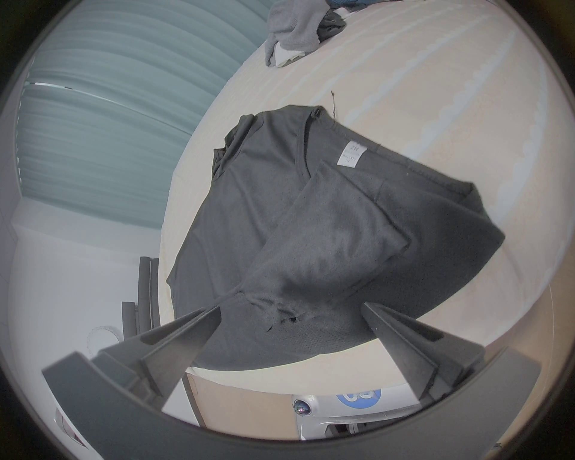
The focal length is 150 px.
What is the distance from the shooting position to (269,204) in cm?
18.2

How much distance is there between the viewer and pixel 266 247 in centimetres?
17.0

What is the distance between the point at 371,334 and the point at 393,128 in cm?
17.0

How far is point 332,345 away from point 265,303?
0.075 meters

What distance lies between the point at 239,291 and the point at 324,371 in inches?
5.24

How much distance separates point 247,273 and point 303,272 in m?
0.082

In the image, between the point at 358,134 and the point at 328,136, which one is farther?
the point at 328,136

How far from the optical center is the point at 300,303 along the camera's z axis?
126 millimetres

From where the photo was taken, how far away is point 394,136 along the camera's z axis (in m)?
0.106

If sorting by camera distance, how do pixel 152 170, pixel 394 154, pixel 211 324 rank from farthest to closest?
pixel 152 170, pixel 394 154, pixel 211 324

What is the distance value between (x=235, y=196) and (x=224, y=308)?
17.2 cm

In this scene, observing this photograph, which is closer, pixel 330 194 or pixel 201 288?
pixel 330 194

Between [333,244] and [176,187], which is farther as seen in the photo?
[176,187]

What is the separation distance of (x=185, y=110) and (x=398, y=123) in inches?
64.45

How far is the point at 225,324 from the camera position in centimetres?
19.2

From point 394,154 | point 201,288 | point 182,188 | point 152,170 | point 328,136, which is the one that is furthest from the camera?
point 152,170

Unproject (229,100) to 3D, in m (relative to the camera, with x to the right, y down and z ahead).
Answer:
(-0.233, -0.526, 0.491)

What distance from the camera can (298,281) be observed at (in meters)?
0.134

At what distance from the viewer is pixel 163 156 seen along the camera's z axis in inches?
48.93

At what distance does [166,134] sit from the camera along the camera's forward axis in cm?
108.1

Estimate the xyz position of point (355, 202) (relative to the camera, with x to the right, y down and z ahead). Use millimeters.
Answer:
(55, -22, 116)

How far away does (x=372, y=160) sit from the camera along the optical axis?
113 mm

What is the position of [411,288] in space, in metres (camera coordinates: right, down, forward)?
(0.079, 0.038, 0.079)
